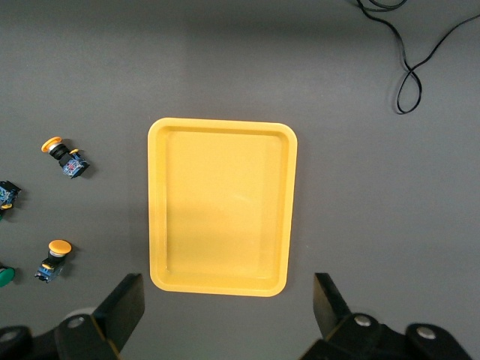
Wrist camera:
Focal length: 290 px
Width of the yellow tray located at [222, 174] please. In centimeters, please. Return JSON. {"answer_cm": 26}
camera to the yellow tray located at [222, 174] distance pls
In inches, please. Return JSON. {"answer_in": 22}
